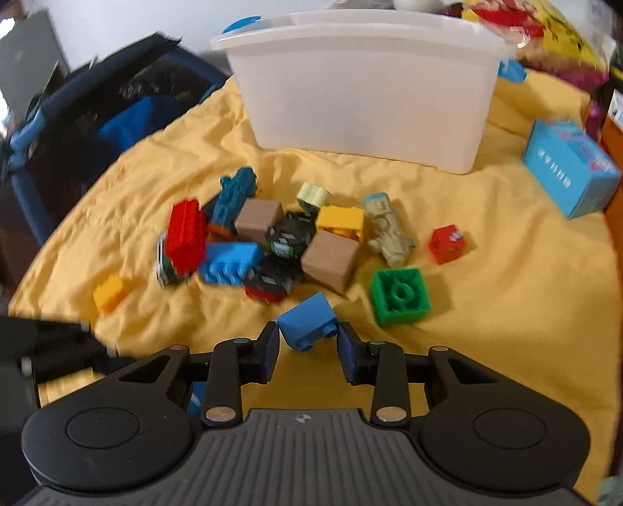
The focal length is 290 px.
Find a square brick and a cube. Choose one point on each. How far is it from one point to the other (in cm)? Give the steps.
Square brick: pixel (400, 297), depth ~ 17.6 cm
Cube: pixel (447, 243), depth ~ 19.1 cm
Difference in the image plane ~ 5.4 cm
Depth difference = 19.1 - 17.6 = 1.5 cm
Distance = sqrt(difference in the image plane**2 + depth difference**2) = sqrt(5.4**2 + 1.5**2) = 5.6 cm
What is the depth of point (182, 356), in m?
0.085
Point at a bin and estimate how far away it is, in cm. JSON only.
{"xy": [362, 85], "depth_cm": 21.2}
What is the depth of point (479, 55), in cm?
14.7
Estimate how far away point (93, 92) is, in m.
0.370
